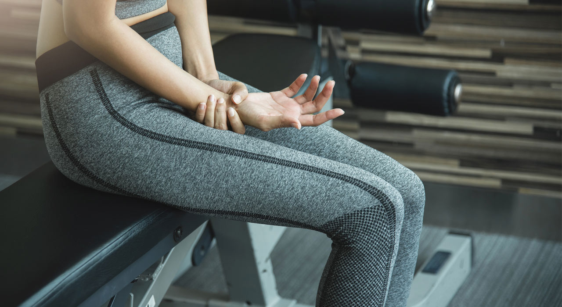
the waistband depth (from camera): 1.26 metres.
